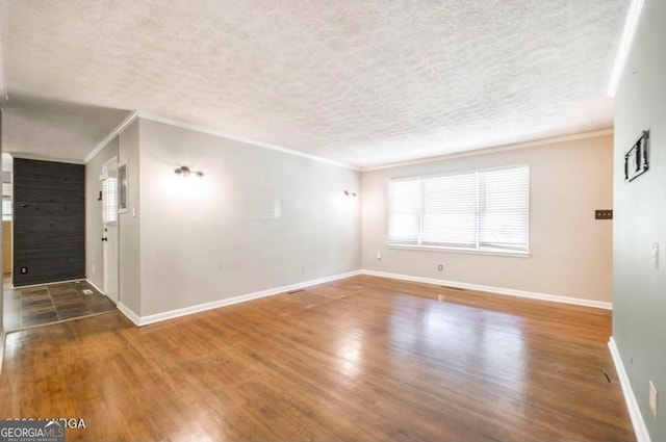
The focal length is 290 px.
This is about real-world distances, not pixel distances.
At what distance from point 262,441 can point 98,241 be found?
18.0 feet

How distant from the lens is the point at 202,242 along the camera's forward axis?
410 cm

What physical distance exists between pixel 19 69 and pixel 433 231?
6.06m

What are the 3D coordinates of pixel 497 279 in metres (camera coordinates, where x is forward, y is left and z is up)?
(5.07, -2.91, -1.03)

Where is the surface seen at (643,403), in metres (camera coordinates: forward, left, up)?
(1.68, -1.81, -1.06)

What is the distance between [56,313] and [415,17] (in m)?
5.47

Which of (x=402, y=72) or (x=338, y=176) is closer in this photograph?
(x=402, y=72)

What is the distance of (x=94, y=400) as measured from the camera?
6.68 ft

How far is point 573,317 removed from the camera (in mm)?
3746

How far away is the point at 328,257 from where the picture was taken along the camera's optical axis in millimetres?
6156

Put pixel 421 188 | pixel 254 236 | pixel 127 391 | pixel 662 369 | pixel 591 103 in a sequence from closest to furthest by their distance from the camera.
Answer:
pixel 662 369, pixel 127 391, pixel 591 103, pixel 254 236, pixel 421 188

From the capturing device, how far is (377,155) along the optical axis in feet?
18.7

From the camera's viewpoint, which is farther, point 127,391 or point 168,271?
point 168,271

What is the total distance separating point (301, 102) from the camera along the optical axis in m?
3.21

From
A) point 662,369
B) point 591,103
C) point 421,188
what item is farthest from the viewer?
point 421,188

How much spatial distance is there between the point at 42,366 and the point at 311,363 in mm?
2346

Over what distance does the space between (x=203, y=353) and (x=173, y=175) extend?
7.58 feet

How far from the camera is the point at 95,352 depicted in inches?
110

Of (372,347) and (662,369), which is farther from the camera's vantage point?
(372,347)

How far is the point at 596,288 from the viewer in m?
4.21

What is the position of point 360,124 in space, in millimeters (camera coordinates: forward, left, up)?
(3922, -376, 1321)

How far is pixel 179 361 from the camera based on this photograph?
2621mm

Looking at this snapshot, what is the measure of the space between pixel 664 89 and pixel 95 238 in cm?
751
